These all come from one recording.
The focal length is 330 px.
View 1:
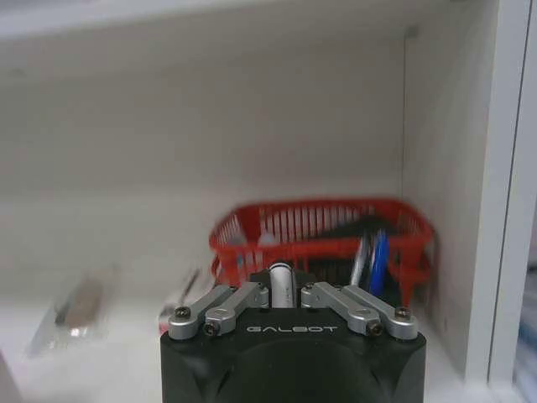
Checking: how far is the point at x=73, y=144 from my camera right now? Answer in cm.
The point at x=73, y=144 sits about 54.7cm away.
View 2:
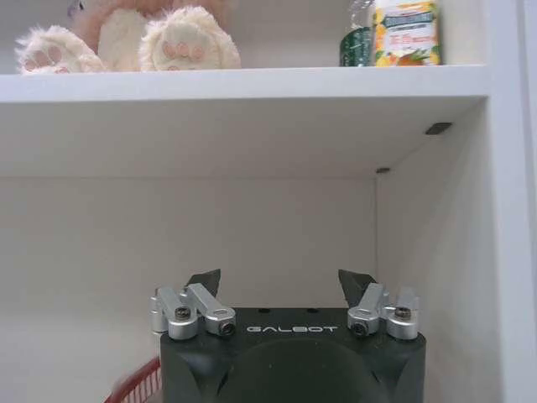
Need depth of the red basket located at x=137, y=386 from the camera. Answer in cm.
About 29.9cm from the camera.
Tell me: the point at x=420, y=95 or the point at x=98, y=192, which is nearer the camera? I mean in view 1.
Going with the point at x=420, y=95.
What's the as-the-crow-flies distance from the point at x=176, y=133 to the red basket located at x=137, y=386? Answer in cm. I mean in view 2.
Best guess: 23.2cm.
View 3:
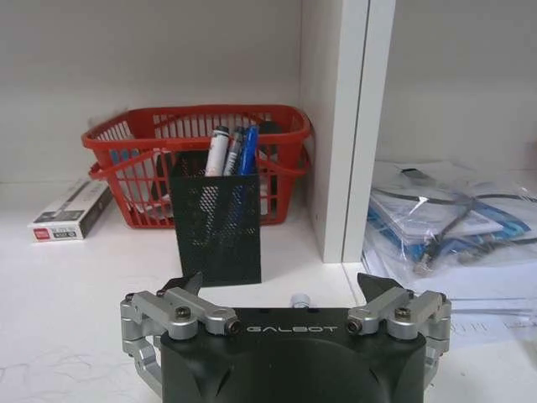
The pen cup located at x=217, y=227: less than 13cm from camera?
no
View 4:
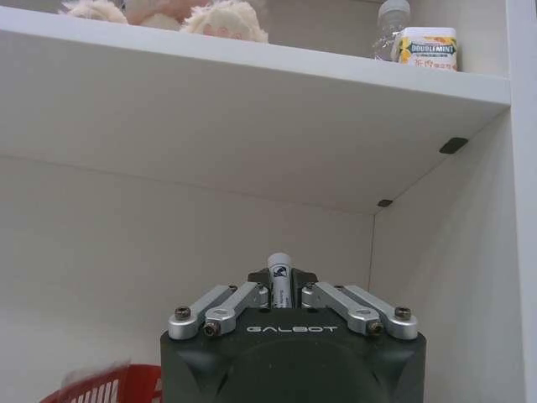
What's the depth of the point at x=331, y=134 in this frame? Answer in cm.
Roughly 24.4cm from the viewpoint.
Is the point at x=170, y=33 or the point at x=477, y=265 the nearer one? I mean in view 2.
The point at x=477, y=265.
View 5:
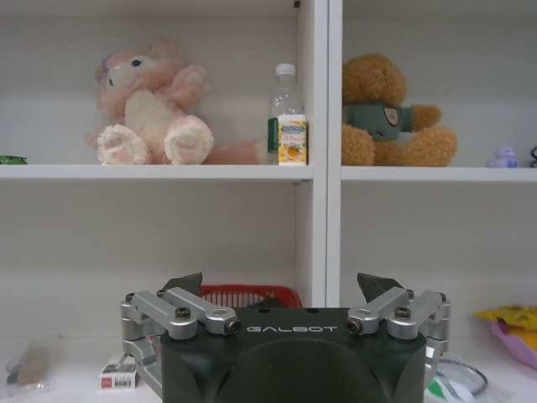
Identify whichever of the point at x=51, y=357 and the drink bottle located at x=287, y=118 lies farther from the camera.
The point at x=51, y=357, by depth.
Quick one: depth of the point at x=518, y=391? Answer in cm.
Roughly 52.0cm from the viewpoint.
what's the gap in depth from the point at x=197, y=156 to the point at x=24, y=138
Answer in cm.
The point at x=24, y=138 is farther by 18.3cm.
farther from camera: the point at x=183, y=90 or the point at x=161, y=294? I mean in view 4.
It's the point at x=161, y=294.
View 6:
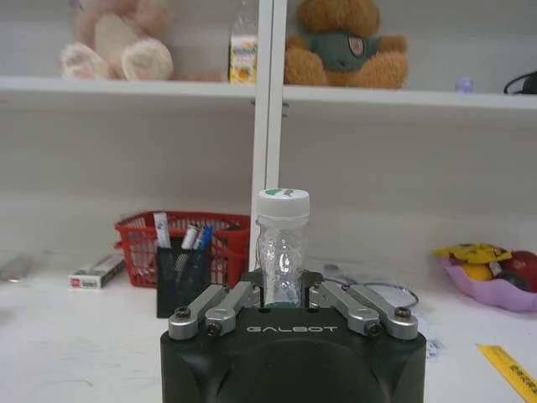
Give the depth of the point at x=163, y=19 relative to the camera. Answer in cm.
58.0cm.
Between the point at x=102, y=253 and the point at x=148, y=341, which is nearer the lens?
Looks like the point at x=148, y=341.
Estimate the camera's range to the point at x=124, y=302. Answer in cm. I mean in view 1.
I'd estimate 48.4cm.
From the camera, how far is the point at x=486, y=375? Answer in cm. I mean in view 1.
It's roughly 28.8cm from the lens.
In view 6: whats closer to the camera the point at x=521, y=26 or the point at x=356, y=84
The nearer one is the point at x=356, y=84.
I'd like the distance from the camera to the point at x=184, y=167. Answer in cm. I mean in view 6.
Depth: 72.6cm.
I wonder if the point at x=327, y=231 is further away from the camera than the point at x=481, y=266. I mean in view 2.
yes
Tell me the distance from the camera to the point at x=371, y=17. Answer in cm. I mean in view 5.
I'd estimate 66.6cm.
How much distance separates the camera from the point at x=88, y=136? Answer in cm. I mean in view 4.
Maybe 32.5cm.
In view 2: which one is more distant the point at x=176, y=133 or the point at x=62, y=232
The point at x=62, y=232, it's more distant.
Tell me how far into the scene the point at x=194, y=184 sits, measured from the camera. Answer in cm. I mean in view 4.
Maybe 40.9cm.
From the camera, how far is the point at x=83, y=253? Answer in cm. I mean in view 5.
Roughly 68.8cm.
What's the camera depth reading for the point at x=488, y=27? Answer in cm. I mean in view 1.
Its depth is about 22.8cm.
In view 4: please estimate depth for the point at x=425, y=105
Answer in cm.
19.5cm from the camera.
